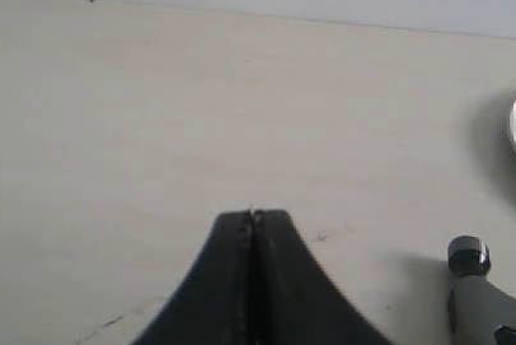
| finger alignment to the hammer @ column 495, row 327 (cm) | 12.2 to the right and 14.7 down |
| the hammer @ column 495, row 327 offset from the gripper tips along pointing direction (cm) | 15.0 |
